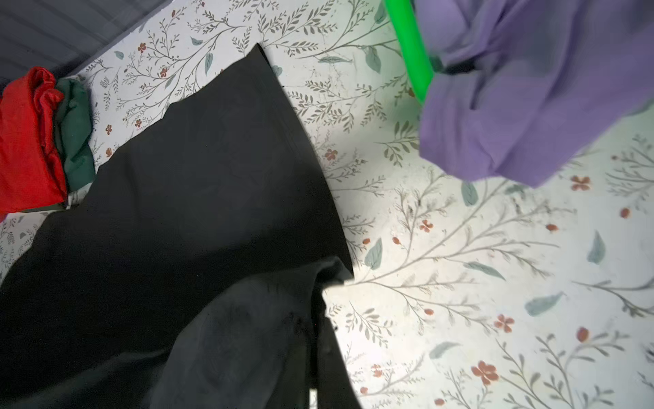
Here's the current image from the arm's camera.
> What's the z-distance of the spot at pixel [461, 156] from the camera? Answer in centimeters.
Approximately 12.8 cm.
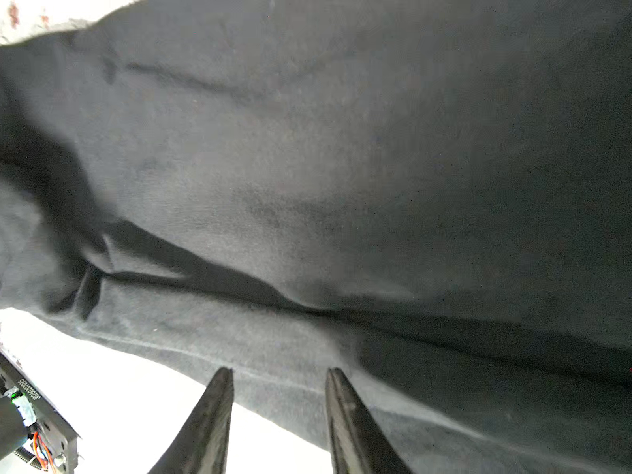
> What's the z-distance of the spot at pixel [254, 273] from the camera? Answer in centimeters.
Approximately 12.6 cm.
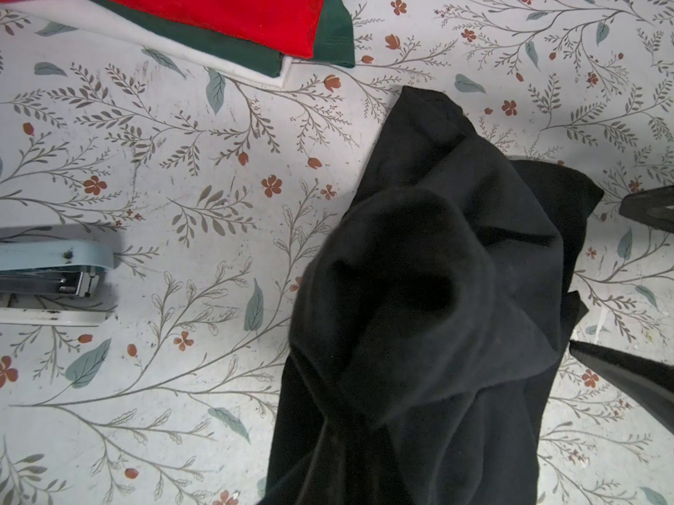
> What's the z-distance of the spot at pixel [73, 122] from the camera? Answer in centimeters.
Approximately 23.2 cm.
